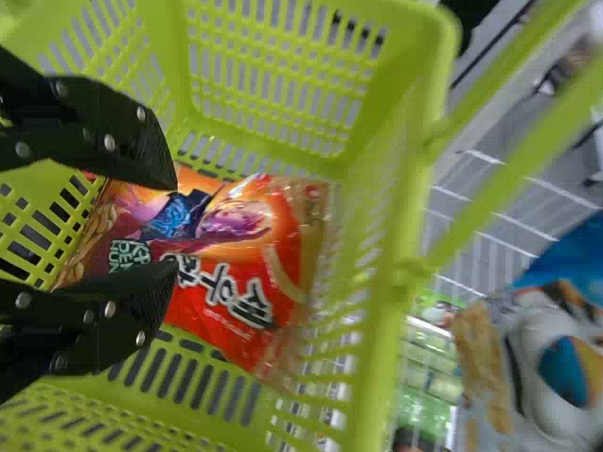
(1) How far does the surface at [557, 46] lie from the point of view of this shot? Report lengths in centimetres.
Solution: 29.4 cm.
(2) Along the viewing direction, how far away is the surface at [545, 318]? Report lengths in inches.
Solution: 12.9 in.
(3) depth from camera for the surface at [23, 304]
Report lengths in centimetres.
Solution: 9.9 cm.
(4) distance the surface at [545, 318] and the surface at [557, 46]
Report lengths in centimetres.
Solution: 23.1 cm.
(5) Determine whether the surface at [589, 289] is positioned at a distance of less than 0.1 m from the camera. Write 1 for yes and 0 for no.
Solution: 0
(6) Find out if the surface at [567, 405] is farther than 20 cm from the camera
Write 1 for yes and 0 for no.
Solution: 1
